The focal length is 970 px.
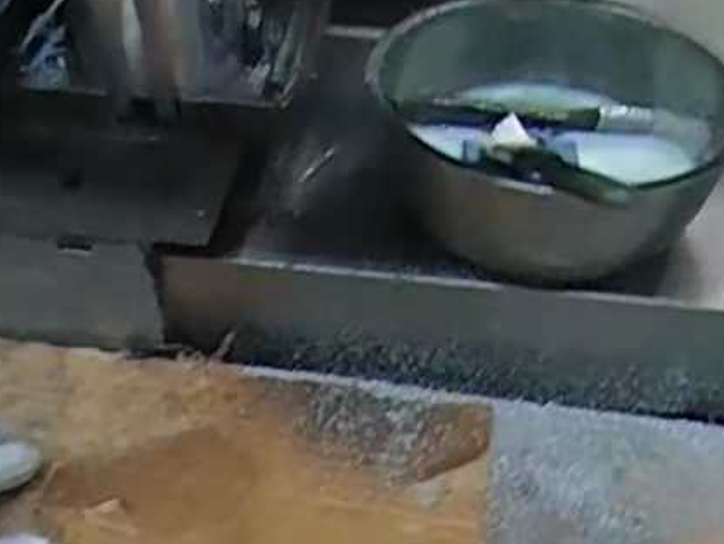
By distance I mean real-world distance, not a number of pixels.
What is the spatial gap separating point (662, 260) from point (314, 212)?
0.626 feet

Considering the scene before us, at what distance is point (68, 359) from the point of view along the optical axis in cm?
51.1

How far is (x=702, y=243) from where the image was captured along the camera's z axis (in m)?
0.510

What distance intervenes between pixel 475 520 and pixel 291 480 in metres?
0.086

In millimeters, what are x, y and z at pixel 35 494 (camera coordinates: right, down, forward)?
(-150, 102, 445)

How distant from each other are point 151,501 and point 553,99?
0.977 feet

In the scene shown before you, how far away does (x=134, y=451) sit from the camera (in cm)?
46.1

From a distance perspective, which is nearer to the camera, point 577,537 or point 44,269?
point 577,537

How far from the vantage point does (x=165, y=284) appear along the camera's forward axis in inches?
20.82

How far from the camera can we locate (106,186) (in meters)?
0.490

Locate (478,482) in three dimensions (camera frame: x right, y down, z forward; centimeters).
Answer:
(5.4, 9.8, 45.0)

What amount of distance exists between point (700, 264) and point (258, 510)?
0.256 metres

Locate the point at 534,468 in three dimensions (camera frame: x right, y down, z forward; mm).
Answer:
(83, 94, 464)

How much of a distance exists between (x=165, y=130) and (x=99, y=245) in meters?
0.068

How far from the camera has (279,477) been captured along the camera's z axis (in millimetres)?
448

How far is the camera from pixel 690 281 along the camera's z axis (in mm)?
489

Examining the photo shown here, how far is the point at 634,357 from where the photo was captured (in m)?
0.501

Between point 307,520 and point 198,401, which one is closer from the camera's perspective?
point 307,520

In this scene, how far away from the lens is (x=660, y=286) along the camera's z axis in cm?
48.5

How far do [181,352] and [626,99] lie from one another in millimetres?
277
